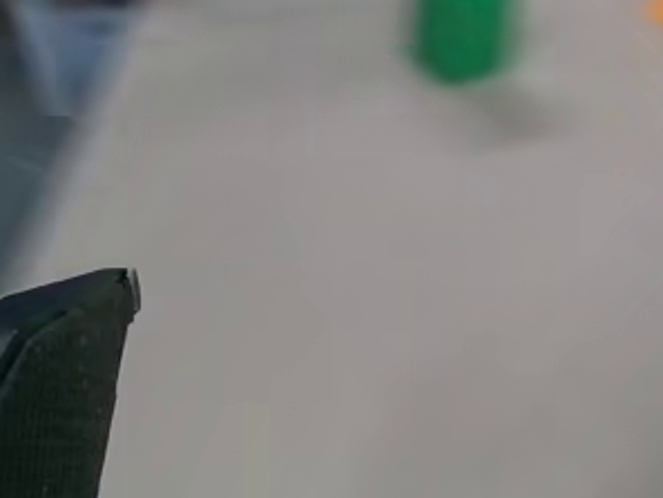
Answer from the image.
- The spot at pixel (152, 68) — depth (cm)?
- Around 35.0 cm.
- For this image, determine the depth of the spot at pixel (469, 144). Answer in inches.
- Around 12.3 in.
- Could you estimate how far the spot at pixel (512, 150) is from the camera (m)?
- Around 0.308 m.
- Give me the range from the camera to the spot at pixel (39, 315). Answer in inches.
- Around 3.3 in.
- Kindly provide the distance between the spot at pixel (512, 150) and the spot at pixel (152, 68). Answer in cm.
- Around 14.5 cm.
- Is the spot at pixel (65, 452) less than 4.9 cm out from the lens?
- No.
